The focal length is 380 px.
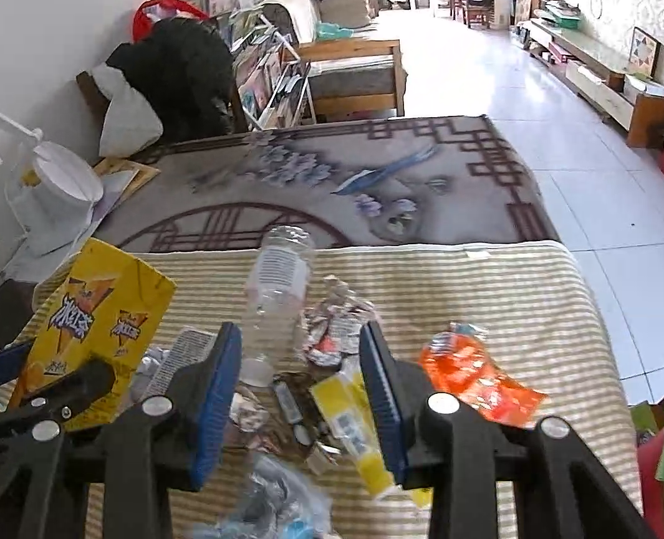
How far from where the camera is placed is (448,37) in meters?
3.526

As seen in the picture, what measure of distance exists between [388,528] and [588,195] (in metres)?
1.874

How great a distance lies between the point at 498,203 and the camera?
48.6 cm

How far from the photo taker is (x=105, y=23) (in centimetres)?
74.0

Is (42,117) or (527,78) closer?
(42,117)

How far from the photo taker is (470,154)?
0.574 m

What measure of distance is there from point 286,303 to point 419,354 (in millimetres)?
137

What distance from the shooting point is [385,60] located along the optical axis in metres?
1.820

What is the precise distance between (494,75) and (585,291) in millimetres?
3009

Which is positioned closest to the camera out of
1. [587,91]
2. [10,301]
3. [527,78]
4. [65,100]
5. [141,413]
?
[141,413]

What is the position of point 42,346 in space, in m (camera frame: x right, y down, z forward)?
(-0.156, 0.047, 0.164)

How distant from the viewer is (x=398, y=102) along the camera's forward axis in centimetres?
194.5

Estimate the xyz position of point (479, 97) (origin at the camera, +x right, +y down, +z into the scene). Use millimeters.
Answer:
(1071, -1190, 2394)

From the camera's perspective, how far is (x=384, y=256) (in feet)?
1.456

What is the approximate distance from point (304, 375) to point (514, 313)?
22.0cm

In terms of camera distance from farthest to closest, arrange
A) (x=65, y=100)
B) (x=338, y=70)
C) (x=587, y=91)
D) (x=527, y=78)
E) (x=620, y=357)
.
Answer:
(x=527, y=78) → (x=587, y=91) → (x=338, y=70) → (x=620, y=357) → (x=65, y=100)

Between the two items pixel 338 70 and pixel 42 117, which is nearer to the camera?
pixel 42 117

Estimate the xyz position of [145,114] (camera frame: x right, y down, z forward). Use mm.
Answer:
(-401, -331, 713)

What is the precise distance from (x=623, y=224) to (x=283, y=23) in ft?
6.388

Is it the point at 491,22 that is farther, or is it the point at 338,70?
the point at 491,22

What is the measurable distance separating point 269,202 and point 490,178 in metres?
0.332

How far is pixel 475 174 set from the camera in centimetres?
53.7

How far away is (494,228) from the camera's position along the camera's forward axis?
1.490 ft
